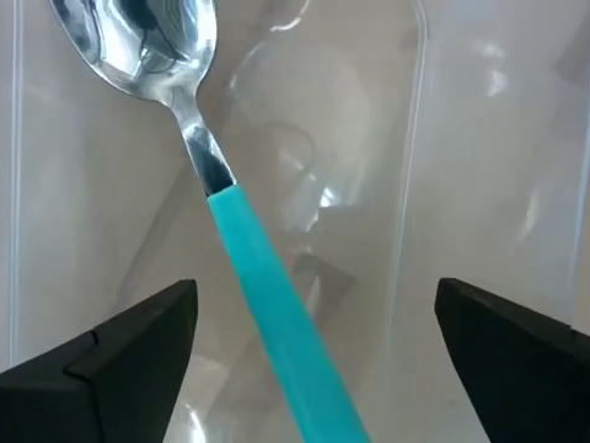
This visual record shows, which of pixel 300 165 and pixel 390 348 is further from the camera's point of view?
pixel 390 348

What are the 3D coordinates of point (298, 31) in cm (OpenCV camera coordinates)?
(0.1, -5.9, 12.4)

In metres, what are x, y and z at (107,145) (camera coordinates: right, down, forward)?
(-0.059, -0.024, 0.124)

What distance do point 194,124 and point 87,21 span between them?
4.0 centimetres

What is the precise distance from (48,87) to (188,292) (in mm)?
78

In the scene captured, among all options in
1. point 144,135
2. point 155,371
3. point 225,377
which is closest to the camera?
point 155,371

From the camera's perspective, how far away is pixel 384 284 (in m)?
0.15

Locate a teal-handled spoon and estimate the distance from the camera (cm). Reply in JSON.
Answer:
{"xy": [253, 234], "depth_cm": 10.4}

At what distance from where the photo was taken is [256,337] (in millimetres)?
145

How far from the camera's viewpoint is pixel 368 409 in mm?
159

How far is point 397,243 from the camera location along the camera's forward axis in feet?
0.47

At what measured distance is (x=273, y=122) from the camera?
0.425ft

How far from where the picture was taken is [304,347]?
0.306ft

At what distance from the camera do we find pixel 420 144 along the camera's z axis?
0.14 m

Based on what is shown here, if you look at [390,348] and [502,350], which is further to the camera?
[390,348]

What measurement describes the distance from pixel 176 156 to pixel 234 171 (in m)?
0.02

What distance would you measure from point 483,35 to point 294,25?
63 millimetres

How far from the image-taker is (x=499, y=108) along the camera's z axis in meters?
0.14
